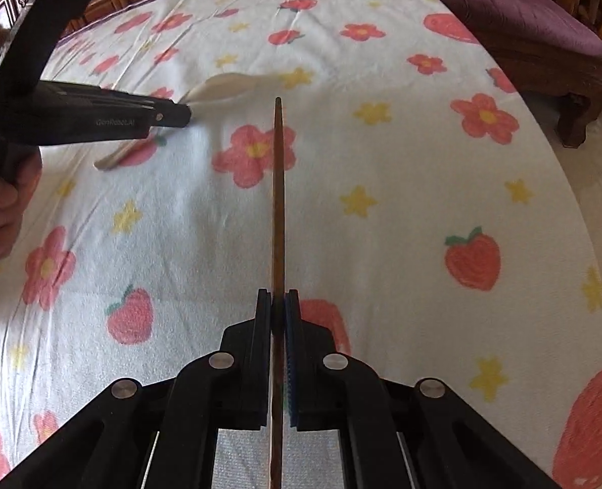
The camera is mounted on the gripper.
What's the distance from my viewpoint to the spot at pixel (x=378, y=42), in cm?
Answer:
23.9 centimetres or so.
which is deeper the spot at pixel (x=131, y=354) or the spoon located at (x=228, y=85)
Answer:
The spoon located at (x=228, y=85) is further away.
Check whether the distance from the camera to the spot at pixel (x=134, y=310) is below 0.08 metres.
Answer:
nope
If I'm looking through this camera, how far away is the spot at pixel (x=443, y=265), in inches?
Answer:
5.7 inches or so.
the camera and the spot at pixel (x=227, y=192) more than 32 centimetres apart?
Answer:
nope
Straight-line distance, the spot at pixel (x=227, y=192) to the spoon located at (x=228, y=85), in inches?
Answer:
Straight line: 4.3 inches.
